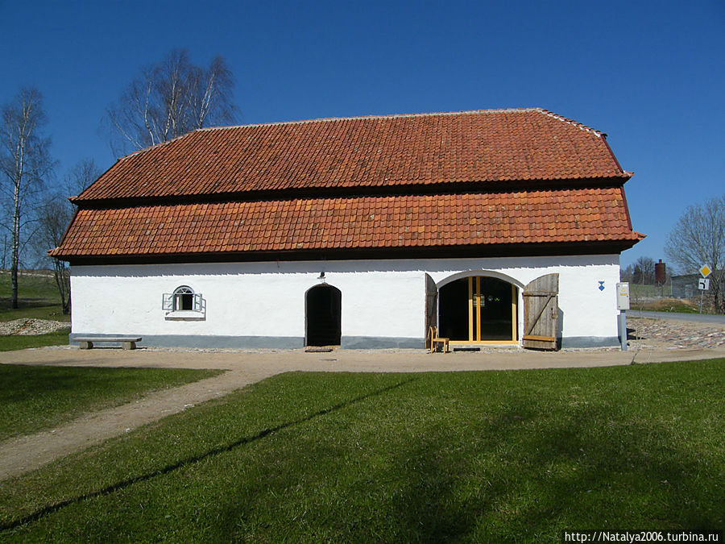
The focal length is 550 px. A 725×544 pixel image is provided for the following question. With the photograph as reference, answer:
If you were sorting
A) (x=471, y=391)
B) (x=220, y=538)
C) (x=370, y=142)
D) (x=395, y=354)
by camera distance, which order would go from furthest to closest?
(x=370, y=142) > (x=395, y=354) > (x=471, y=391) > (x=220, y=538)

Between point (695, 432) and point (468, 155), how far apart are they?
14.2m

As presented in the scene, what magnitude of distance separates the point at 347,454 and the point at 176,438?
7.96 ft

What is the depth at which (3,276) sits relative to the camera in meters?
66.6

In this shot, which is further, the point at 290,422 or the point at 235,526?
the point at 290,422

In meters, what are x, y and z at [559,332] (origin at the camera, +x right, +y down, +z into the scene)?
(5.93, 1.82, 16.50)

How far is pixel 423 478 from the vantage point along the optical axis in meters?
5.00

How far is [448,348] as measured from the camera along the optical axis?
656 inches

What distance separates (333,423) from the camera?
718 centimetres

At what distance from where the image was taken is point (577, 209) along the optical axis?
16422mm

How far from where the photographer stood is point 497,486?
4.73 m

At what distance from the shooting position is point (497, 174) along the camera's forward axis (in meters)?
17.4

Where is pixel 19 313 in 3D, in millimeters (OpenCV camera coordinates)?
(-23006, 2812, 36781)

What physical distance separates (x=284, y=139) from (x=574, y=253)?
12252 mm

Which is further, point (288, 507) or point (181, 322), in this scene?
point (181, 322)

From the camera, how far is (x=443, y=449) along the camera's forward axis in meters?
5.84

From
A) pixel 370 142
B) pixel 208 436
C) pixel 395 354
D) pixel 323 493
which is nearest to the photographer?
pixel 323 493

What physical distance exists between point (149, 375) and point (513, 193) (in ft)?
38.6

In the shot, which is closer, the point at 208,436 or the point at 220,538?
the point at 220,538

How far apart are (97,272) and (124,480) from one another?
51.4 feet

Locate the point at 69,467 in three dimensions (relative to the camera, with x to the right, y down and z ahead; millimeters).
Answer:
(-3189, 2132, 5969)

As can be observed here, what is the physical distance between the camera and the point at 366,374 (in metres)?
11.8

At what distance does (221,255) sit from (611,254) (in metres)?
12.1
